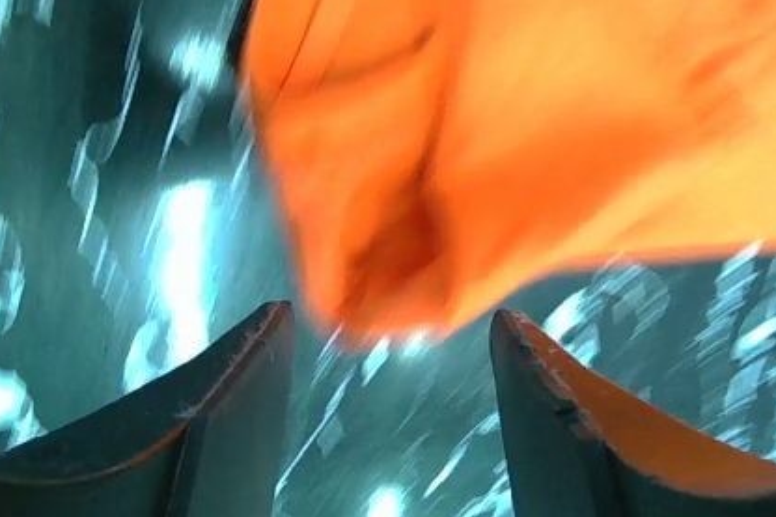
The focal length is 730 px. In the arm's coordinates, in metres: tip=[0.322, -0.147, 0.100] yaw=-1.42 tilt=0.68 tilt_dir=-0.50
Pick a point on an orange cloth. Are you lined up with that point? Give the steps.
Orange cloth: at (642, 15)
Spot straight below the gripper: (265, 197)
Error right in the picture ≈ 0.132 m
Error up in the picture ≈ 0.055 m
Picture right, in the arm's axes = (cos(yaw), sin(yaw)) = (cos(-1.42), sin(-1.42)) = (0.150, -0.989)
Picture up, in the arm's axes = (-sin(yaw), cos(yaw)) = (0.989, 0.150)
Move = error right × picture right + error up × picture up = 0.132 × (0.150, -0.989) + 0.055 × (0.989, 0.150) = (0.074, -0.122) m
Target = tip + move = (0.322, -0.147) + (0.074, -0.122) = (0.396, -0.269) m
Length of the move = √(0.074² + (-0.122)²) = 0.143 m
Lined up (within 0.02 m)? 0.143 ≥ 0.02, so no
